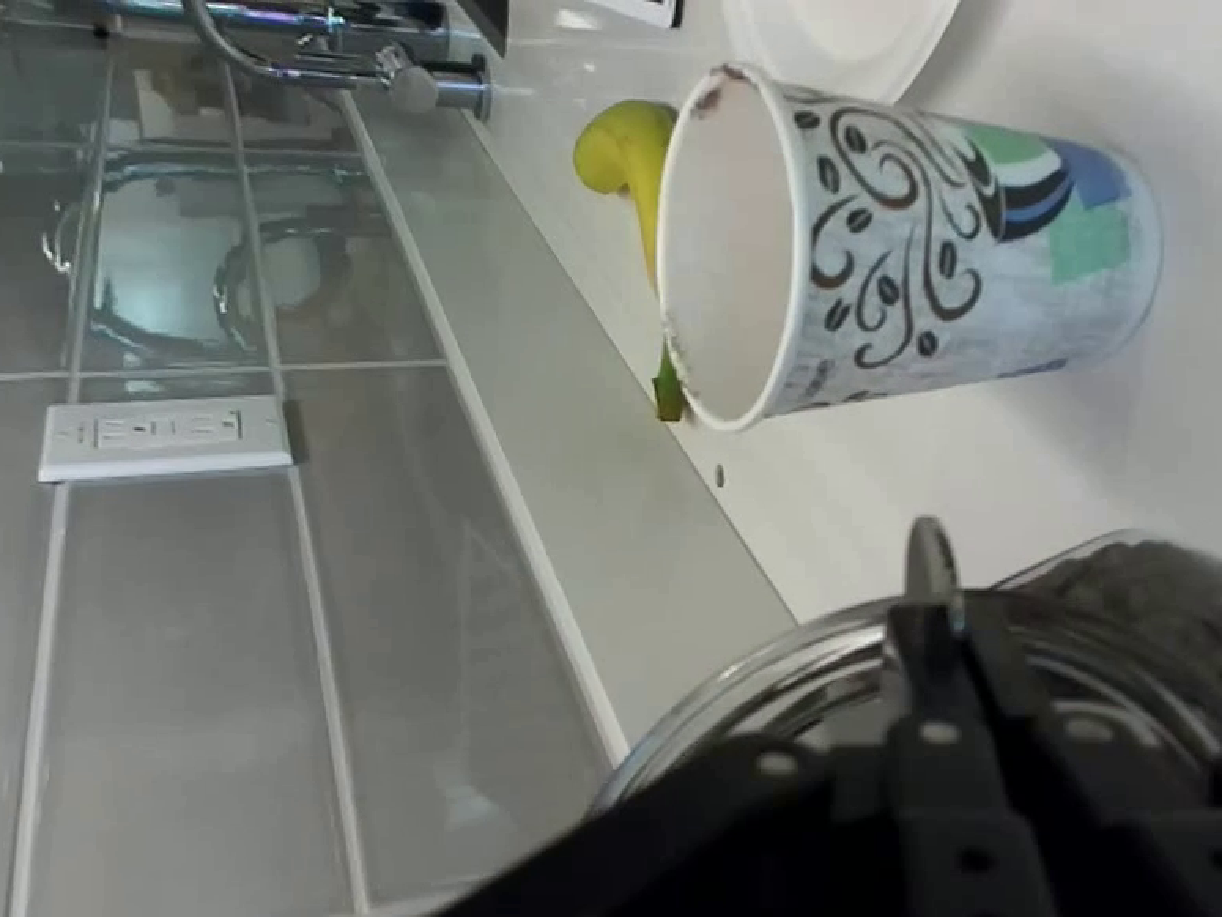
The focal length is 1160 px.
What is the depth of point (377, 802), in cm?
42.5
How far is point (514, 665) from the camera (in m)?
0.49
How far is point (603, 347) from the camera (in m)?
0.73
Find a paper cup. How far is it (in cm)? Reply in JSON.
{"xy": [907, 249], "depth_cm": 26.4}
